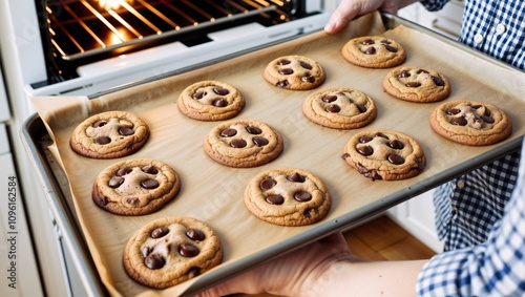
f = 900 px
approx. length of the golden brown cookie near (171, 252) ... 7.9 cm
